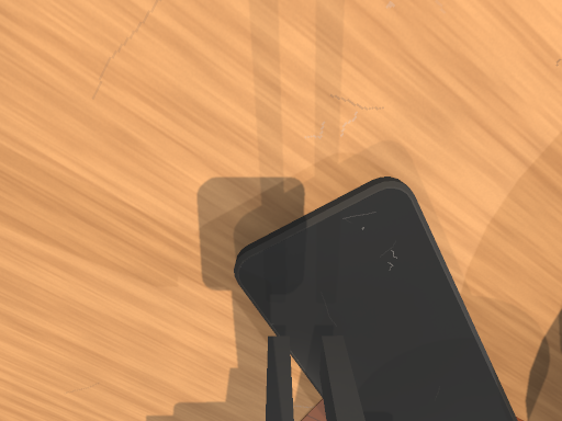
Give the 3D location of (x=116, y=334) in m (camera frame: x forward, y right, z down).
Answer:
(0.144, -0.069, 0.052)

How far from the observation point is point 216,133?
11.3 cm

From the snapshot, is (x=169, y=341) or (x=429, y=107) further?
(x=169, y=341)

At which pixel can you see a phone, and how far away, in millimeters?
(379,306), 128 millimeters

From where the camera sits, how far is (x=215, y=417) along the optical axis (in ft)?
0.534

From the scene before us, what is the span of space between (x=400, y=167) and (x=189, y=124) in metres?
0.072

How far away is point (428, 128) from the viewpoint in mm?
112

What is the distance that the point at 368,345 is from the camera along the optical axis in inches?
5.33

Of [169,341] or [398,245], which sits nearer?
[398,245]

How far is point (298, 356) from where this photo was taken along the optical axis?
0.451ft

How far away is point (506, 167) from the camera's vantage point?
0.384 ft

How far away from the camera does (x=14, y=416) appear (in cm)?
16.2

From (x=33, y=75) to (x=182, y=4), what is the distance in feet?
0.169

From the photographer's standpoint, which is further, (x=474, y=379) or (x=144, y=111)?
(x=474, y=379)

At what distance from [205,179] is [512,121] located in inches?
4.03

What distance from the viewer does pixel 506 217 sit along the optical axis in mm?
124

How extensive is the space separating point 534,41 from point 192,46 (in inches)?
4.00

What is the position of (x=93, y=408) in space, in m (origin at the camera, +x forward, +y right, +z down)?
(0.160, -0.087, 0.092)
